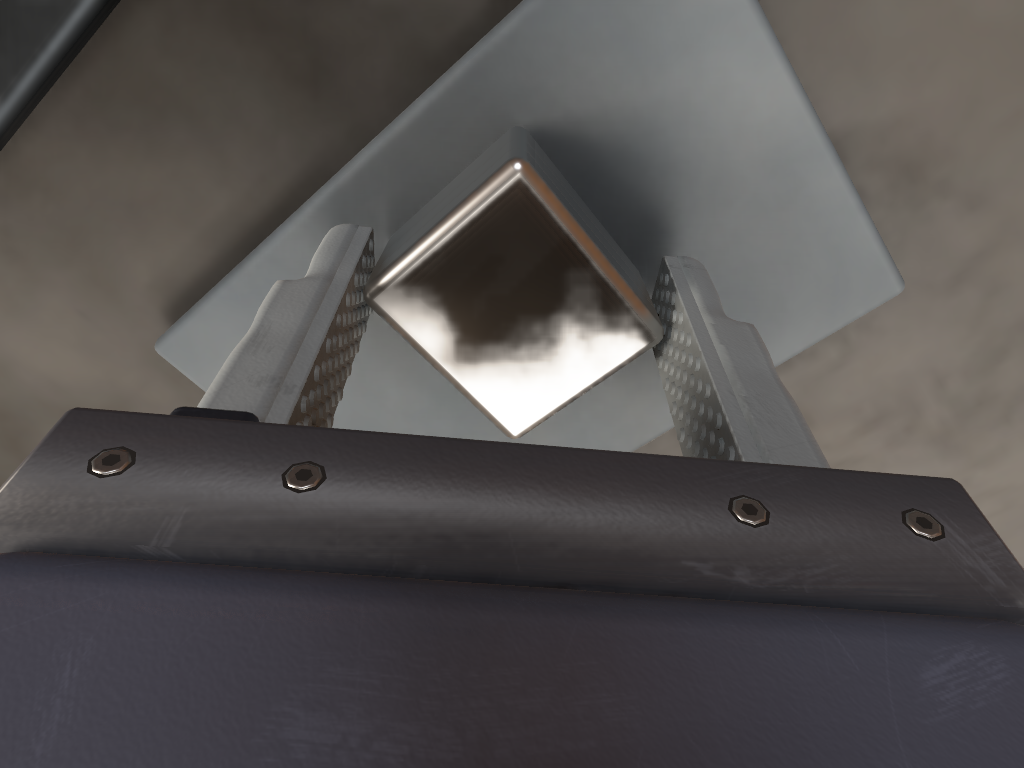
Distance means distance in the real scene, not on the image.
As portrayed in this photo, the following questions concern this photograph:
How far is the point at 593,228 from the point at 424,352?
0.047 m

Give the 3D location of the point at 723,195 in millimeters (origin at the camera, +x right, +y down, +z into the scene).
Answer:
(53, -48, 163)

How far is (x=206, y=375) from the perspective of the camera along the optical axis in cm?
19.1

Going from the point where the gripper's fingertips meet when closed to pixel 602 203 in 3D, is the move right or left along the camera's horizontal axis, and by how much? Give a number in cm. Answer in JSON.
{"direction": "right", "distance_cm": 2.2}

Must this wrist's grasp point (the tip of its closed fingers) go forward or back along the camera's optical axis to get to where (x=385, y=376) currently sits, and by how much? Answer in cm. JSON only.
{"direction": "forward", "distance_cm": 3.0}

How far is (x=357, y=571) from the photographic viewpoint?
65mm

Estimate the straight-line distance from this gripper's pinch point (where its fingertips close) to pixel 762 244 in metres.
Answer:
0.066

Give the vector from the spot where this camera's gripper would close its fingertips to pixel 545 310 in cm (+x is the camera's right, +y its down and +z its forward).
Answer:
(0.6, 1.1, -2.3)

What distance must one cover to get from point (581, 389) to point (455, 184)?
5.6 cm

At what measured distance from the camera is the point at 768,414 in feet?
0.358

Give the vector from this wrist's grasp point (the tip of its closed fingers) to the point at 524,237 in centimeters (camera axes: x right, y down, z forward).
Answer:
(0.2, -0.3, -3.2)

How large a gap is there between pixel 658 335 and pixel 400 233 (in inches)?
2.62

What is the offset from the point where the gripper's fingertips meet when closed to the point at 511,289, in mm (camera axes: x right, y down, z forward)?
(-1, 7, -26)

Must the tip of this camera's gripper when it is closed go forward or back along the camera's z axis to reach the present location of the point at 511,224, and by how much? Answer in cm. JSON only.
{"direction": "back", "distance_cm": 3.3}

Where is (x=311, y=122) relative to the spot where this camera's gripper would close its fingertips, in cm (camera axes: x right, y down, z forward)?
(-5.3, -4.1, 0.6)

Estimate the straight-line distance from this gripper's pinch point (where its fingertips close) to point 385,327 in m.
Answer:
0.044

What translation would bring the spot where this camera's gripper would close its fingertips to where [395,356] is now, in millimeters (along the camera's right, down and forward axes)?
(-35, 19, 26)

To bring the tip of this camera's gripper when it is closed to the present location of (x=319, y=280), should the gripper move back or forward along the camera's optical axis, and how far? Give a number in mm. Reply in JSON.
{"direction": "back", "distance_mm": 32}

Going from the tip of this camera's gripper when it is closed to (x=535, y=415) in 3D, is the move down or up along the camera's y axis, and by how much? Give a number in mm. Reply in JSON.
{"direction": "down", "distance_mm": 34}

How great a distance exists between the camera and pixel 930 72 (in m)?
0.161
